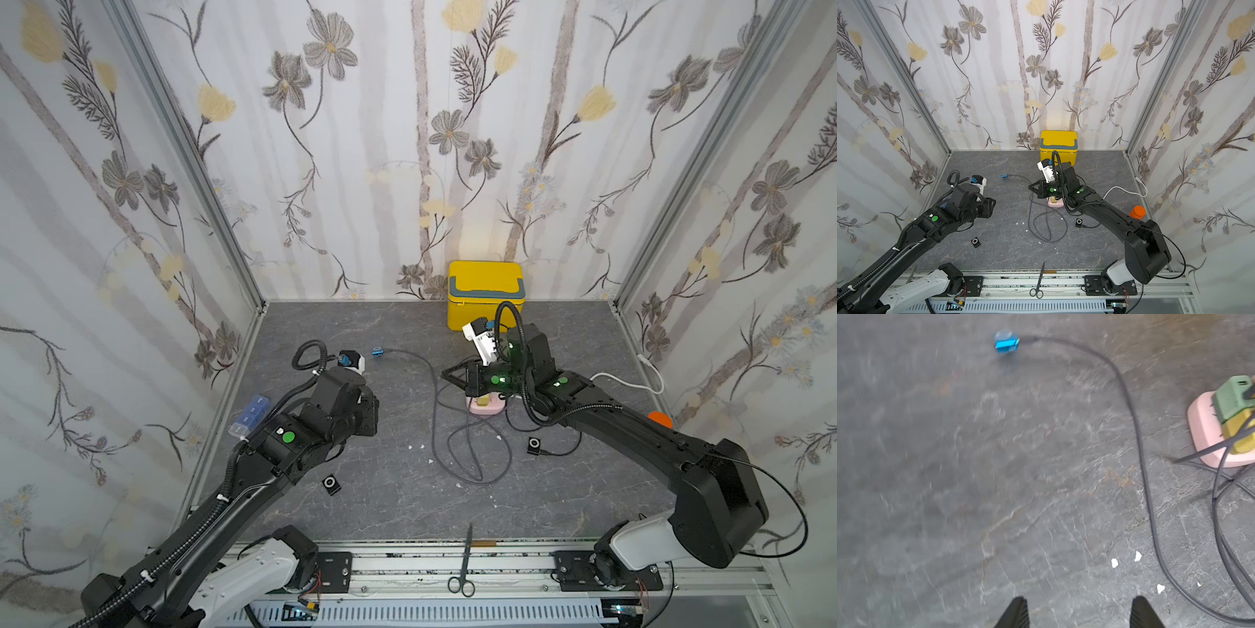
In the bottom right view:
> The pink charger hub located at (1198, 418), left or right of the fingertips, and how much? (in inches)
right by 6.6
> how far do I still have to push forward to be even with the pink charger hub located at (1198, 418)
(in inches) Number only.
11.2
